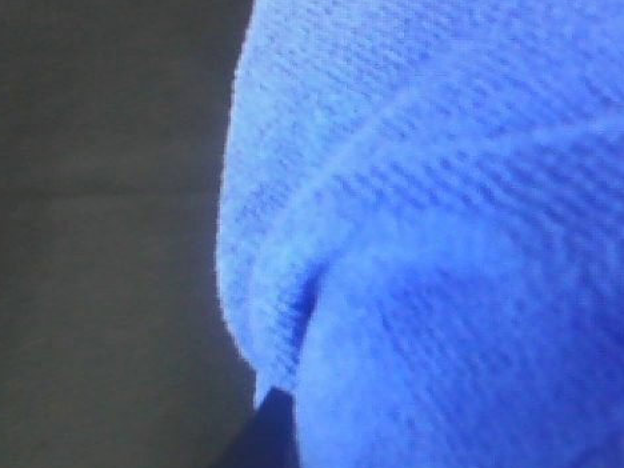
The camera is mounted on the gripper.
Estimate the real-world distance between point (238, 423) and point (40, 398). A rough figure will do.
Close to 16 cm.

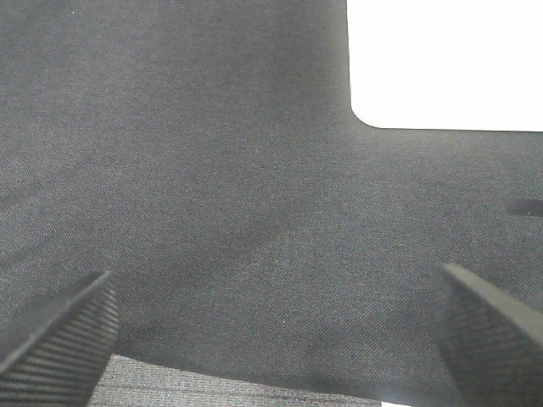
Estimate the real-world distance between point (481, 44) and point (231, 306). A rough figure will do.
Close to 41 cm.

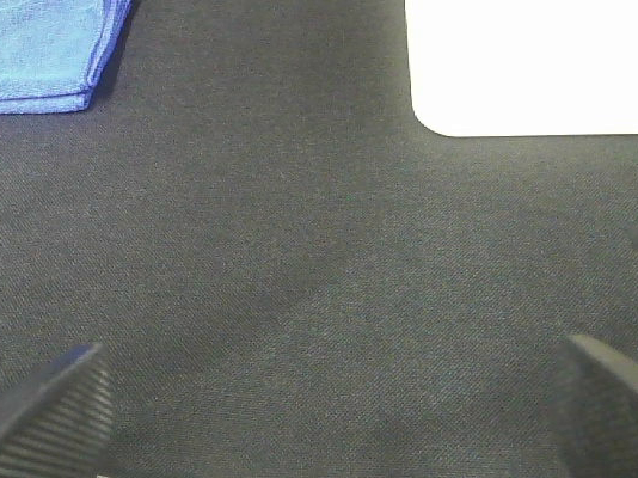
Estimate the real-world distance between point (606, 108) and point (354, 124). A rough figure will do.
Close to 19 cm.

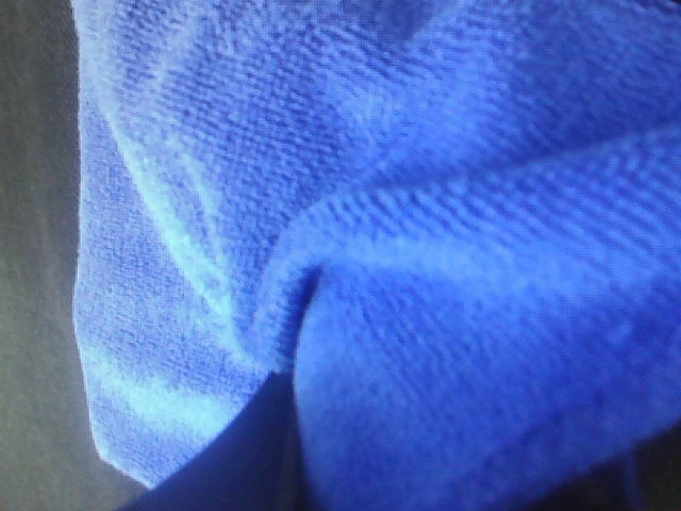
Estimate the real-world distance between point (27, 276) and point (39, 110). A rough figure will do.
Close to 6 cm.

